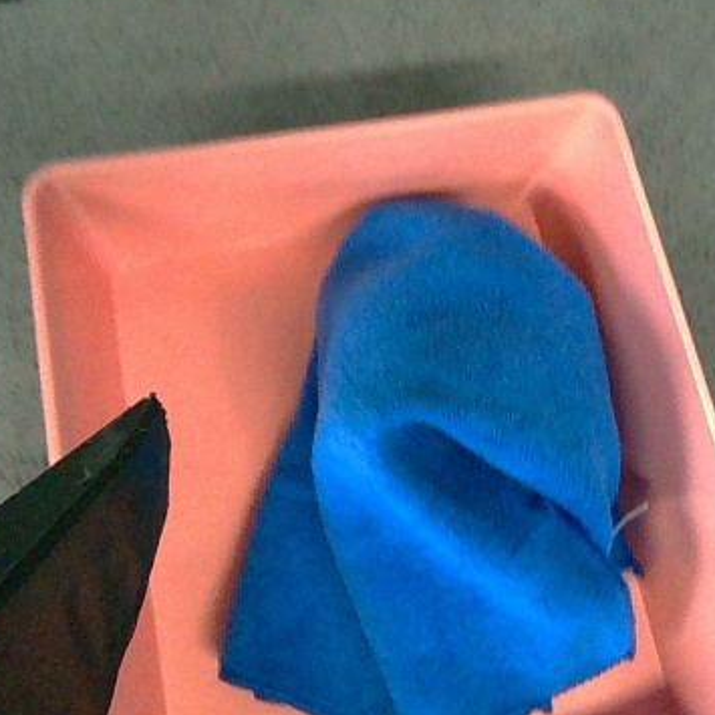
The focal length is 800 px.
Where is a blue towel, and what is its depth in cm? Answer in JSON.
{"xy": [456, 458], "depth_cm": 29.2}
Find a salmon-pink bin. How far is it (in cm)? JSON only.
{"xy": [146, 276], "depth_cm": 39.2}
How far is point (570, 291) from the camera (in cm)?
33.4
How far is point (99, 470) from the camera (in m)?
0.085
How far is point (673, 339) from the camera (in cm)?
31.7
